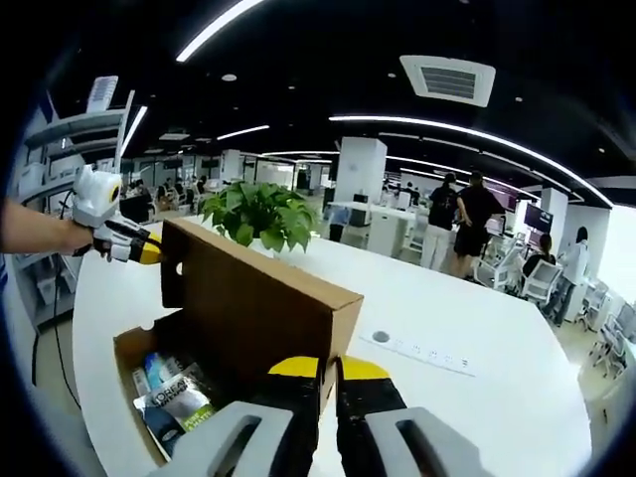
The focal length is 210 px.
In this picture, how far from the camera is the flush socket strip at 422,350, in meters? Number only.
0.401

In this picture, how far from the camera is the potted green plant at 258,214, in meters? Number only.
0.560

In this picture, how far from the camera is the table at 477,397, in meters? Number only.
0.253

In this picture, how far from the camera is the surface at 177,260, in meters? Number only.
0.268

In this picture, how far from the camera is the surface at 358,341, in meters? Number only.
0.423

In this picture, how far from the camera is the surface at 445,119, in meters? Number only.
2.741

